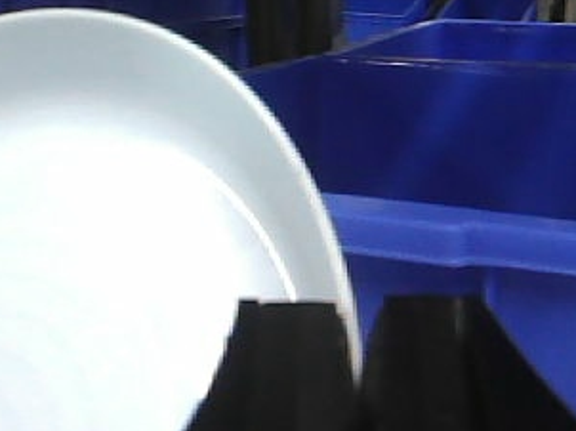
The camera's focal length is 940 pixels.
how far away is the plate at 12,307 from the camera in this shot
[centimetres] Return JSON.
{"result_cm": 18.7}
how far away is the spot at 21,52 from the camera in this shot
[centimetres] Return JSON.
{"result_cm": 21.7}
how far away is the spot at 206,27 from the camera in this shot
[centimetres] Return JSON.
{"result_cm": 102.1}
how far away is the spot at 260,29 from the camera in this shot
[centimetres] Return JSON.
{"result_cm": 98.0}
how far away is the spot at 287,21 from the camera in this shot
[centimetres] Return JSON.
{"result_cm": 97.1}
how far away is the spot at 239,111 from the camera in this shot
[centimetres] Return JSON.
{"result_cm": 19.3}
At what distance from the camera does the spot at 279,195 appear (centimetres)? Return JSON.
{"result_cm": 18.9}
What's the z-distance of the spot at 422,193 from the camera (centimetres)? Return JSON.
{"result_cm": 81.7}
